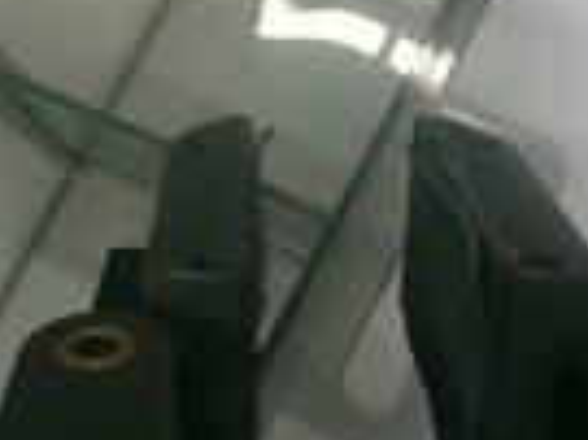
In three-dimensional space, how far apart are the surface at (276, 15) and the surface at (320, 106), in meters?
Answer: about 0.017 metres
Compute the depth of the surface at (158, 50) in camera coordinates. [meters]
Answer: about 0.153 metres
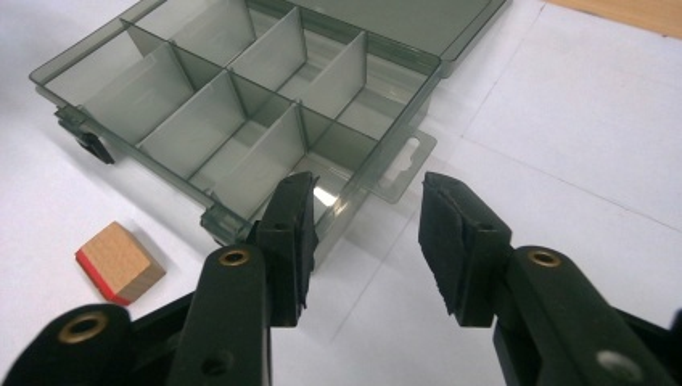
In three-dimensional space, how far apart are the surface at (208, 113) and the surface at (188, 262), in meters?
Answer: about 0.080 metres
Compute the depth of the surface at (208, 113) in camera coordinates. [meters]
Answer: about 0.191 metres
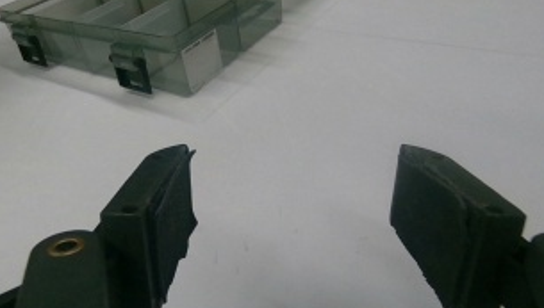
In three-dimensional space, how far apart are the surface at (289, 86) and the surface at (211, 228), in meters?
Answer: about 0.116 metres
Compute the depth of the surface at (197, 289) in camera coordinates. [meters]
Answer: about 0.144 metres
